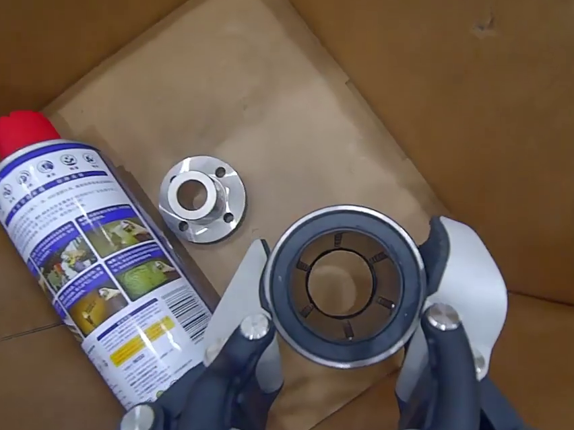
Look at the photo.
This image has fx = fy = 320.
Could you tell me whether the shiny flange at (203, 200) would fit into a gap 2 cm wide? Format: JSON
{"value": false}

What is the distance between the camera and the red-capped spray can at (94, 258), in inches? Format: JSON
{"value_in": 5.8}

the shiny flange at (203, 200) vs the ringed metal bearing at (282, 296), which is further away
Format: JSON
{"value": "shiny flange"}

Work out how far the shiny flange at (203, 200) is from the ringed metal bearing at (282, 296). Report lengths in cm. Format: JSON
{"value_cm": 13.8}

